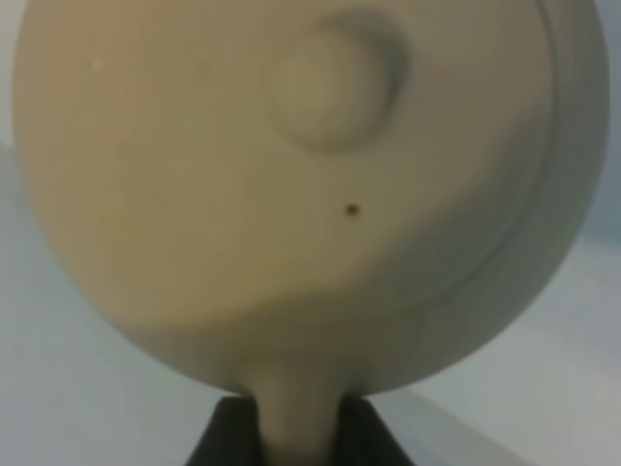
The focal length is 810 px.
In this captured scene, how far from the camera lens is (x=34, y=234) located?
1.283ft

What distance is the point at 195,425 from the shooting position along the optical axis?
15.14 inches

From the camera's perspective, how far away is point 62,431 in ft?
1.206

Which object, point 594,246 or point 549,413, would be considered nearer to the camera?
point 594,246

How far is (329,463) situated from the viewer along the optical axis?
103 mm

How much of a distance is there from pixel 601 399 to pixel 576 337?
33mm

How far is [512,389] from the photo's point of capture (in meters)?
0.339

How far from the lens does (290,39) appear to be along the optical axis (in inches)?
4.09

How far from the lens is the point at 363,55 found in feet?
0.338

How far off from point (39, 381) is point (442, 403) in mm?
185

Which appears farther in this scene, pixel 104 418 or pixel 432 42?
pixel 104 418

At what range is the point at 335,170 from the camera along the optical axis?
10.6 cm

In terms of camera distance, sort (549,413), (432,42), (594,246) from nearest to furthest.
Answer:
1. (432,42)
2. (594,246)
3. (549,413)

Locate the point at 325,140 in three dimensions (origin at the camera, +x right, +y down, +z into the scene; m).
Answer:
(0.002, -0.012, 0.104)

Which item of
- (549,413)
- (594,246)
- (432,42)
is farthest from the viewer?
(549,413)

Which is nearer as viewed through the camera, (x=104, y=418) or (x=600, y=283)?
(x=600, y=283)

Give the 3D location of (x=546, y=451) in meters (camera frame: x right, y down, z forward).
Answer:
(0.101, 0.093, 0.357)

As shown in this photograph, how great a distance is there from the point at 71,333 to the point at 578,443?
23.0 cm

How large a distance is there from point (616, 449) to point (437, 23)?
0.886 feet

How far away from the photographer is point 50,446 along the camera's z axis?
36.4 cm

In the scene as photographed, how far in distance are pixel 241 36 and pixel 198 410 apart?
12.03 inches

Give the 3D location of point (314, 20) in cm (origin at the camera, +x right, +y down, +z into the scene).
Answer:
(0.0, -2.7, 10.4)

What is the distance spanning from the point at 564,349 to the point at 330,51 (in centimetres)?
23.1
